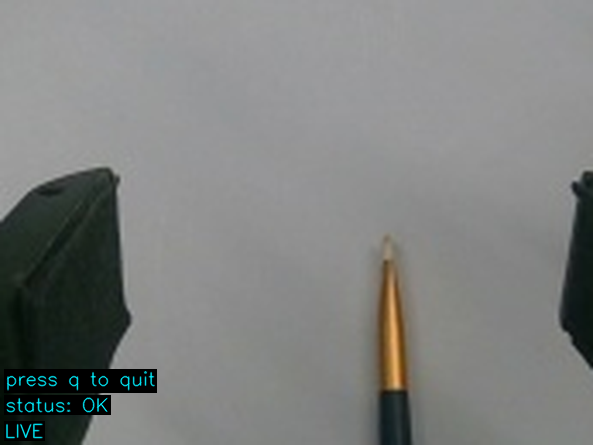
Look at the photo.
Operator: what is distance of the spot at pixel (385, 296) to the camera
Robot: About 19.7 cm
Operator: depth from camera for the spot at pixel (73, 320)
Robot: About 8.4 cm
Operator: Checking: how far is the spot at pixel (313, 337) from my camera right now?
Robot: About 19.9 cm
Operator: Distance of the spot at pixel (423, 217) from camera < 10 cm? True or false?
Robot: False
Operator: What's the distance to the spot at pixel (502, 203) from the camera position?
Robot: About 21.5 cm
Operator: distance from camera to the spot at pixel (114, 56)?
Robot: About 25.1 cm
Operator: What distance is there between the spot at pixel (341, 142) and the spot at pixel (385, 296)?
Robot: About 5.5 cm
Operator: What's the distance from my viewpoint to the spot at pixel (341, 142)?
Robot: About 22.9 cm
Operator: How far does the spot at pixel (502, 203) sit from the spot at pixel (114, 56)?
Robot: About 13.6 cm
